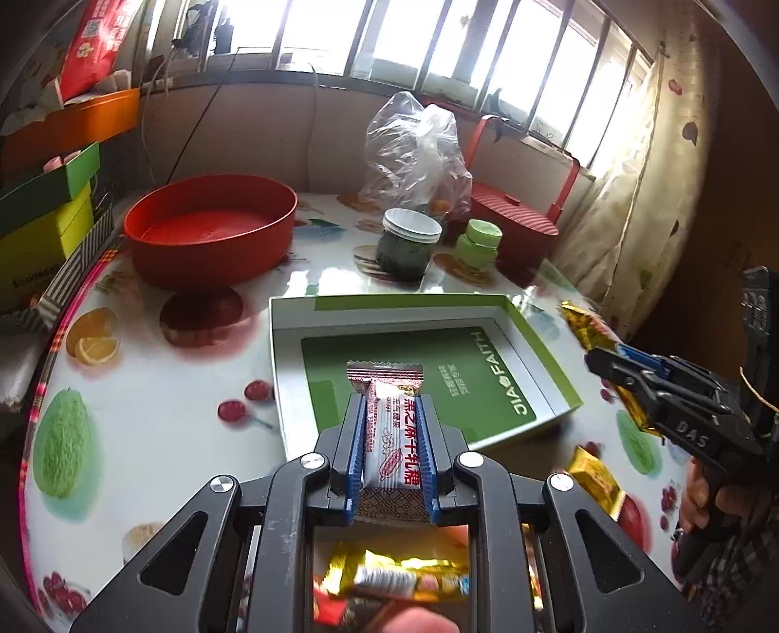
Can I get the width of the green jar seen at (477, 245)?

2.3 inches

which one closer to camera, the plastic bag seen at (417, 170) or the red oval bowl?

The red oval bowl

